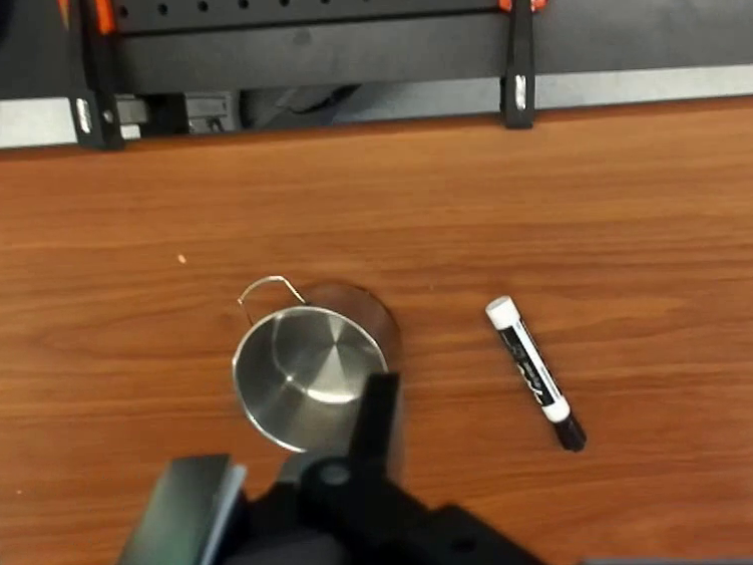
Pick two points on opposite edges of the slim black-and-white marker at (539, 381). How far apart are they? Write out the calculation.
True size ~ 12.5 cm
Edges: (495, 299), (577, 451)
Apparent size = sqrt((577 - 495)**2 + (451 - 299)**2) = 173 px
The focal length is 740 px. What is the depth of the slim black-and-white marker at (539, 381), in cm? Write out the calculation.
Distance from the camera = focal length * true size / apparent size = 740 * 12.5 / 173 = 53.5 cm
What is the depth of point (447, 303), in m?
0.50
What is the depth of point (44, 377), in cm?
53.2
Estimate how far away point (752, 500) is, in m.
0.54
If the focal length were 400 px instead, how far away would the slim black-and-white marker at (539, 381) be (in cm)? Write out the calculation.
Distance from the camera = focal length * true size / apparent size = 400 * 12.5 / 173 = 28.9 cm
